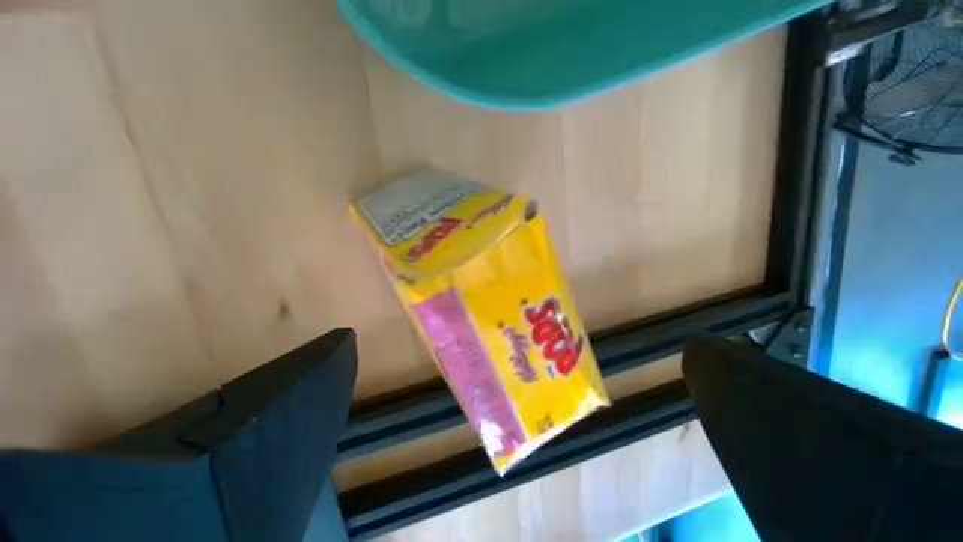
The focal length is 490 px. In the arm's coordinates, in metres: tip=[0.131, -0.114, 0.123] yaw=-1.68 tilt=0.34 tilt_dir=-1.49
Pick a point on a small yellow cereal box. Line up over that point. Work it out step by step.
Small yellow cereal box: at (456, 232)
Spot straight below the gripper: (493, 316)
Error right in the image ≈ -0.006 m
Error up in the image ≈ 0.020 m
Image right, in the arm's axes = (cos(yaw), sin(yaw)) = (cos(-1.68), sin(-1.68)) = (-0.109, -0.994)
Image up, in the arm's axes = (-sin(yaw), cos(yaw)) = (0.994, -0.109)
Move = error right × image right + error up × image up = -0.006 × (-0.109, -0.994) + 0.020 × (0.994, -0.109) = (0.021, 0.004) m
Target = tip + move = (0.131, -0.114) + (0.021, 0.004) = (0.152, -0.110) m
Length of the move = √(0.021² + 0.004²) = 0.021 m
Lined up before moving (within 0.02 m)? 0.021 ≥ 0.02, so no
